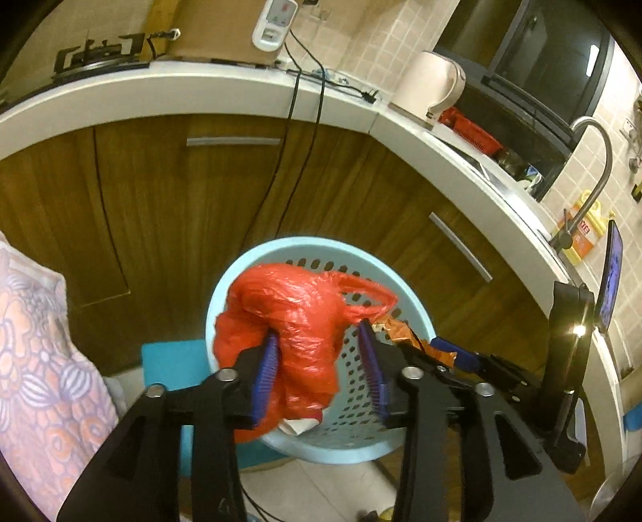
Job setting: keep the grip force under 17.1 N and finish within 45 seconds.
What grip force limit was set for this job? The grip force must stay under 17.1 N.
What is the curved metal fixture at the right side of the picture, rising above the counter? Faucet
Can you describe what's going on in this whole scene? This is a kitchen seen from above, with a curved white countertop over brown wood-look cabinets. A pale blue basket with a red plastic bag in it sits in front of the cabinets, and black gripper parts reach in from the bottom. Patterned fabric is visible on the left, and a faucet and a window are on the right.
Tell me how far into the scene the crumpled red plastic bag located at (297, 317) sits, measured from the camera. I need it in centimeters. ~11 centimetres
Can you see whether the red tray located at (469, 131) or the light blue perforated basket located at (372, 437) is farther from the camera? the red tray
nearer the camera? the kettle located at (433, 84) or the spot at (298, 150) the spot at (298, 150)
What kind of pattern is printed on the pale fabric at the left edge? Floral
